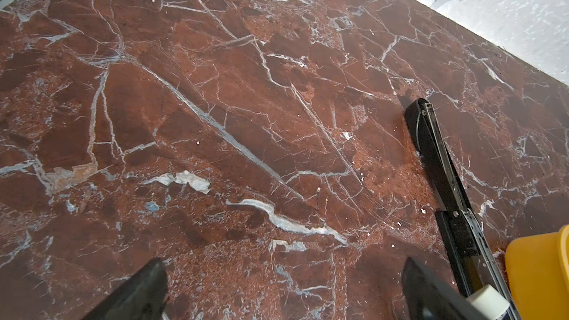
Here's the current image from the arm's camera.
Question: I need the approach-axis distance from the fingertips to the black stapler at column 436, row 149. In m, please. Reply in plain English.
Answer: 0.195 m or so.

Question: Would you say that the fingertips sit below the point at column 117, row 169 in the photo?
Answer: Yes.

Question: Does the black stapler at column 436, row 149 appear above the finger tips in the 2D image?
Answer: Yes.

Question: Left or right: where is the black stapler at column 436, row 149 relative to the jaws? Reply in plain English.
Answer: From what I can see, right.

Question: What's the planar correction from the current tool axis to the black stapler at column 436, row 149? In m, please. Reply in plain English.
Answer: The gripper should go 0.194 m right and 0.060 m down.

